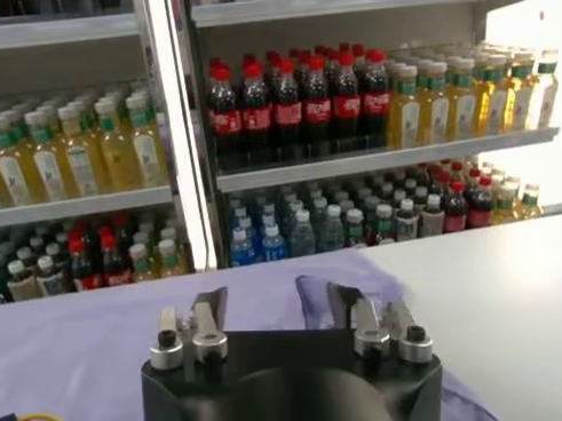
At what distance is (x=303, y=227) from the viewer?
95.8 centimetres

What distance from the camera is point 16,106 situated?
0.874 metres

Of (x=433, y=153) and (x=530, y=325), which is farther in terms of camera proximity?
(x=433, y=153)

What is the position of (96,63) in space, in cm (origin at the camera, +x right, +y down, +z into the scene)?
(-53.0, -42.2, 107.3)

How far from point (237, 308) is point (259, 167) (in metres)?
0.601

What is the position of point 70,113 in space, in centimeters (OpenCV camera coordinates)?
(-45.2, -20.7, 79.8)

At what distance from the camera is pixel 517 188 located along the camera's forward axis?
1048 millimetres

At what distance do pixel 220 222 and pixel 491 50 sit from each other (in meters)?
0.846

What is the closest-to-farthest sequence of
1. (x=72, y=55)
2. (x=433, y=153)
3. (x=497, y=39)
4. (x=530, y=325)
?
1. (x=530, y=325)
2. (x=433, y=153)
3. (x=72, y=55)
4. (x=497, y=39)

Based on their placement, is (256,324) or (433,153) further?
(433,153)

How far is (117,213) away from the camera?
40.99 inches

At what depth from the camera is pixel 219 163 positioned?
0.878 metres

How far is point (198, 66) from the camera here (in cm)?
78.8

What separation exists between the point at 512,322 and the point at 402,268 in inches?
3.88

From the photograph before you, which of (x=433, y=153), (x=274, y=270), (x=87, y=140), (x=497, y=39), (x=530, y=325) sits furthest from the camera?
(x=497, y=39)

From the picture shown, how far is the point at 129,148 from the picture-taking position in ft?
2.749

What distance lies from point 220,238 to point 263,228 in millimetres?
136

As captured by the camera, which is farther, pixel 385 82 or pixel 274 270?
pixel 385 82

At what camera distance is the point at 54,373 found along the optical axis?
269mm

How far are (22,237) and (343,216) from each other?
89.3 centimetres

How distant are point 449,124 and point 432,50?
0.294m

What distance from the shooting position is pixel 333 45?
1.157 metres

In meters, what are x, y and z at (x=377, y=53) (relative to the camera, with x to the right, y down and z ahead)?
(0.222, -0.364, 0.885)
